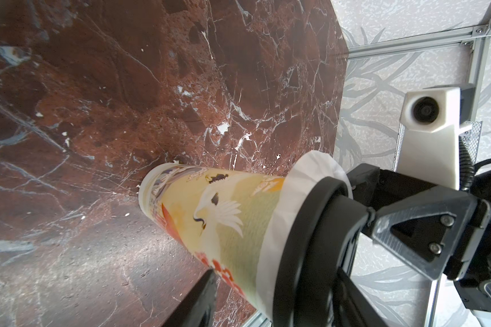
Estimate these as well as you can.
fingertip move to the black lid at (316, 252)	right by 19 millimeters, up by 25 millimeters, back by 7 millimeters
